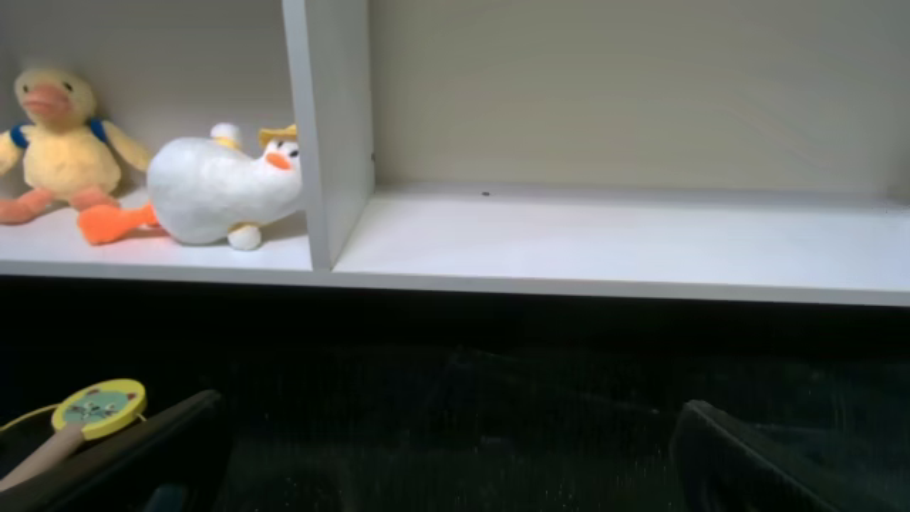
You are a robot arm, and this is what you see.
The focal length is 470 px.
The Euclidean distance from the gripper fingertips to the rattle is 30 centimetres.
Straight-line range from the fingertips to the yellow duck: 44 centimetres.
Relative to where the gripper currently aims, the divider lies 8 centimetres to the left and 0 centimetres up.
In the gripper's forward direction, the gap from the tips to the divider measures 24 centimetres.
